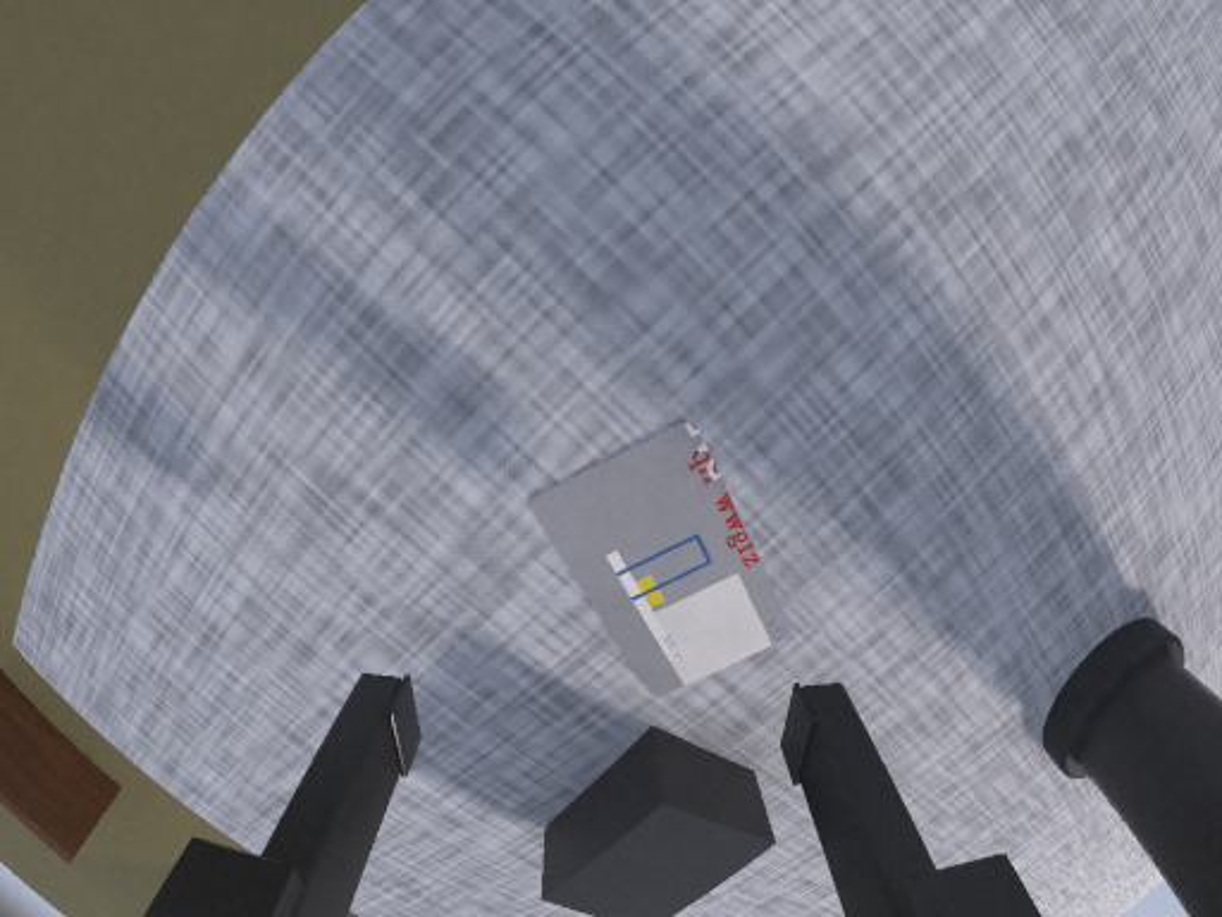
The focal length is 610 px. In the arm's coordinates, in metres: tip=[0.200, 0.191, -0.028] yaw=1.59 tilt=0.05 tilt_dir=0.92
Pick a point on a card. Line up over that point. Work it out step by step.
Card: at (664, 559)
Where the gripper would land: (598, 623)
Offset right in the image ~ 0.020 m
Offset up in the image ~ 0.024 m
Image right, in the arm's axes = (cos(yaw), sin(yaw)) = (cos(1.59), sin(1.59)) = (-0.019, 1.000)
Image up, in the arm's axes = (-sin(yaw), cos(yaw)) = (-1.000, -0.019)
Move = offset right * image right + offset up * image up = 0.020 * (-0.019, 1.000) + 0.024 * (-1.000, -0.019) = (-0.024, 0.020) m
Goal = tip + move = (0.200, 0.191) + (-0.024, 0.020) = (0.176, 0.211) m
Length of the move = sqrt((-0.024)**2 + 0.020**2) = 0.031 m
Lined up to begin with (within 0.02 m)? 0.031 >= 0.02, so no
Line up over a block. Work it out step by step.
Block: at (655, 832)
Where the gripper would land: (598, 623)
Offset right in the image ~ 0.019 m
Offset up in the image ~ -0.062 m
Image right, in the arm's axes = (cos(yaw), sin(yaw)) = (cos(1.59), sin(1.59)) = (-0.019, 1.000)
Image up, in the arm's axes = (-sin(yaw), cos(yaw)) = (-1.000, -0.019)
Move = offset right * image right + offset up * image up = 0.019 * (-0.019, 1.000) + (-0.062) * (-1.000, -0.019) = (0.062, 0.020) m
Goal = tip + move = (0.200, 0.191) + (0.062, 0.020) = (0.262, 0.211) m
Length of the move = sqrt(0.062**2 + 0.020**2) = 0.065 m
Lined up to begin with (within 0.02 m)? 0.065 >= 0.02, so no
